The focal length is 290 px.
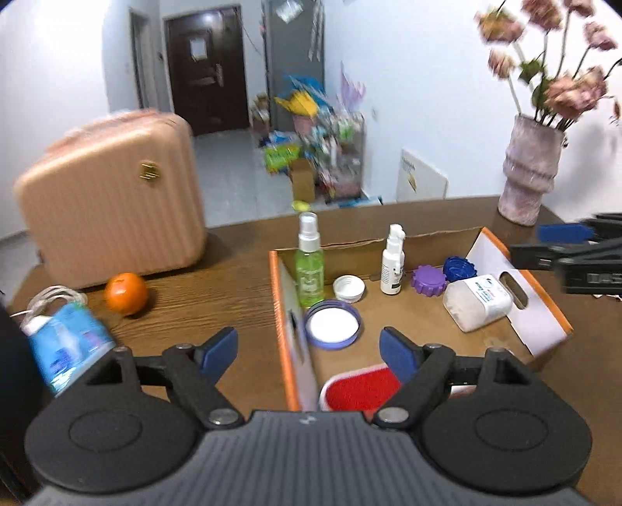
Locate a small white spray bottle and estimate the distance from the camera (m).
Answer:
[393, 260], 0.344 m

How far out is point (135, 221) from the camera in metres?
0.351

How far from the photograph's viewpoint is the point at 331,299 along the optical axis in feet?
1.245

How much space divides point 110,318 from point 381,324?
1.261 ft

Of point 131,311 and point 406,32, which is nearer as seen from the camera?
point 131,311

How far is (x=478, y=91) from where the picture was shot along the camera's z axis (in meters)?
0.785

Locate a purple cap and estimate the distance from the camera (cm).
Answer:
(428, 279), 37.7 cm

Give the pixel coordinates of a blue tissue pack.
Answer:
[64, 345]

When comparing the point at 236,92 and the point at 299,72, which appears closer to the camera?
the point at 299,72

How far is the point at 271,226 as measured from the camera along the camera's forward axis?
1.740 feet

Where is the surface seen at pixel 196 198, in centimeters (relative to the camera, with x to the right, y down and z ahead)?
(-16.7, -9.1, 39.9)

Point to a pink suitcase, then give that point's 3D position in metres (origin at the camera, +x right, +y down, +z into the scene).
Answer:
(113,202), at (-0.266, -0.078, 0.324)

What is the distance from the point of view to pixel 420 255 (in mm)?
399

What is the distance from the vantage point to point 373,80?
5.029 ft

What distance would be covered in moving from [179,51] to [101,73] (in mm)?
2188

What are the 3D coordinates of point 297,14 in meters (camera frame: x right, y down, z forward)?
(-0.105, -2.280, 1.975)

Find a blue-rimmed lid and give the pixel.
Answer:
[332,324]

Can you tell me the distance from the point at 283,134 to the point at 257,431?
290.3 centimetres

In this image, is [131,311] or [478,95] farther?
[478,95]

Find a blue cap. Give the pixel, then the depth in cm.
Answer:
(460,267), 39.1 cm

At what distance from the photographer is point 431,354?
91 millimetres

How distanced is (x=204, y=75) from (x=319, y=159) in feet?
9.288

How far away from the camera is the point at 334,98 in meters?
2.267
